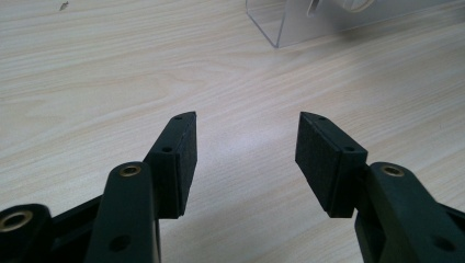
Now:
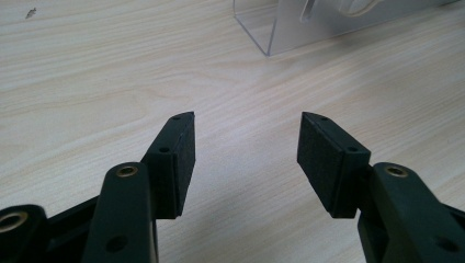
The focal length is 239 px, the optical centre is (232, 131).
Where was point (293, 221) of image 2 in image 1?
[295, 188]
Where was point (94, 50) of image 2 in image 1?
[120, 39]
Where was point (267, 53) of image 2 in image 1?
[276, 45]
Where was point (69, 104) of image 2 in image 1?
[99, 84]
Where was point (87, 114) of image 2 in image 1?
[114, 93]
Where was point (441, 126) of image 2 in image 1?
[434, 114]
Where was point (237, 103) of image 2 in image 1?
[248, 88]
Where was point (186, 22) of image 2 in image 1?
[203, 16]
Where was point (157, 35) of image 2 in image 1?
[176, 27]
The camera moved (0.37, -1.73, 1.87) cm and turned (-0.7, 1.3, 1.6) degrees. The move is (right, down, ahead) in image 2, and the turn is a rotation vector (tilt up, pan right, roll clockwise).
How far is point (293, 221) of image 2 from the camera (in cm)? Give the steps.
In image 1: (295, 188)
Lens distortion: small
Without the rotation = (295, 188) rotated by (0.7, -1.3, -1.6) degrees = (291, 183)
Disparity in y = 183 - 221 = -38 px
Pixels from centre = 183 - 131 = 52 px
Depth = (focal length * move down - pixels from centre * move ahead) / disparity = (239 * (-1.73) - 52 * 1.87) / (-38) = (-413.47 - 97.24) / (-38) = -510.71 / (-38) = 13.4 cm
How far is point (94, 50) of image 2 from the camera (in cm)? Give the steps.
In image 1: (120, 39)
Lens distortion: small
Without the rotation = (120, 39) rotated by (0.7, -1.3, -1.6) degrees = (110, 38)
Disparity in x = 110 - 94 = 16 px
Pixels from centre = 110 - 232 = -122 px
Depth = (focal length * move right - pixels from centre * move ahead) / disparity = (239 * 0.37 - (-122) * 1.87) / 16 = (88.43 - (-228.14)) / 16 = 316.57 / 16 = 19.8 cm
